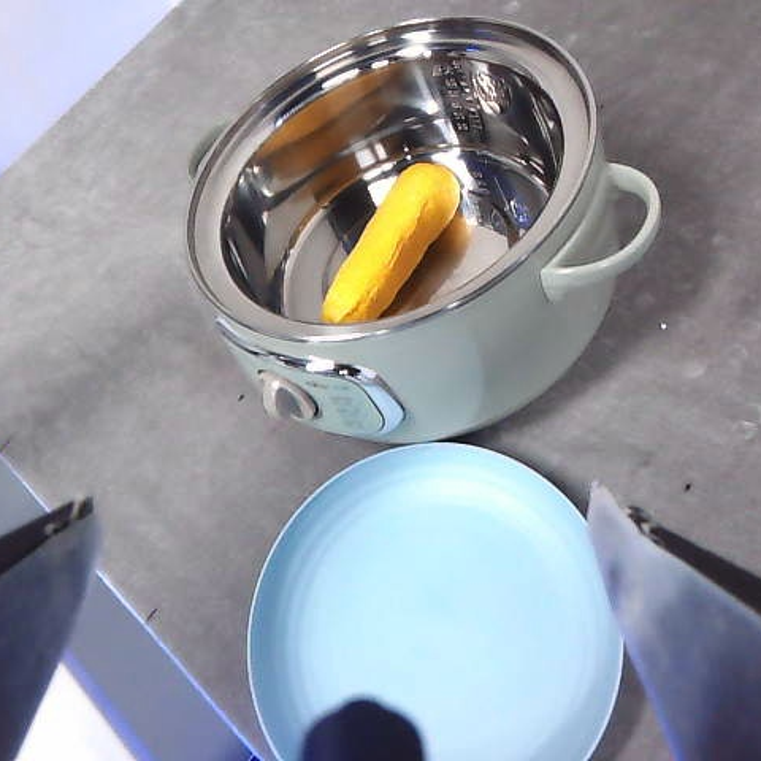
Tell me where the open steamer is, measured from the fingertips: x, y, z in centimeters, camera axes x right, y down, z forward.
(6.0, -2.9, 24.1)
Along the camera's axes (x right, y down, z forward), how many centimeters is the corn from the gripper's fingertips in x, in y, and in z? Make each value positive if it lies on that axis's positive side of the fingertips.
(2.4, -10.9, 30.1)
